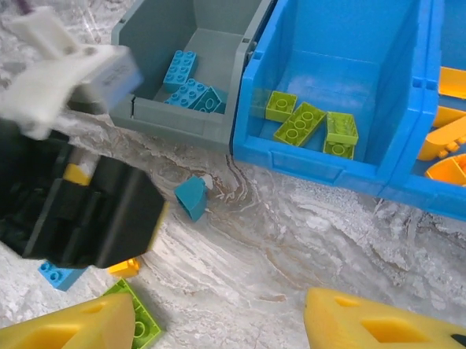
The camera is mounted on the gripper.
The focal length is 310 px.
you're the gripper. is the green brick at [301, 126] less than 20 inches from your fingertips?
yes

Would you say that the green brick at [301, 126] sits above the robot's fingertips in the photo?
yes

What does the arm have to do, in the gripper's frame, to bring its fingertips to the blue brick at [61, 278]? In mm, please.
153 millimetres left, then 137 millimetres down, then 166 millimetres forward

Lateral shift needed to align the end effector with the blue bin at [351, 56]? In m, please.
0.190 metres right

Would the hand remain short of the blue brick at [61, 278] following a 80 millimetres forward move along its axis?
yes

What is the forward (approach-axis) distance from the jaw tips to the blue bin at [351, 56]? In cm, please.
roughly 39.2 centimetres

